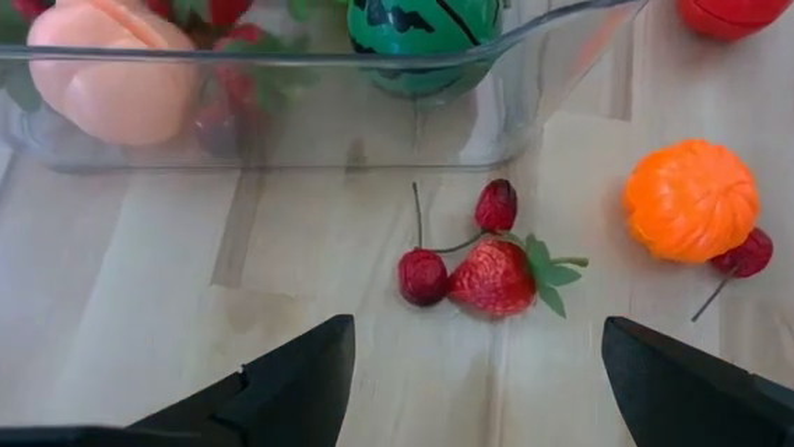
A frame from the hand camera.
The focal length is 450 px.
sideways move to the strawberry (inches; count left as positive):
-0.4
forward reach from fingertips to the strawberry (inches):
2.4
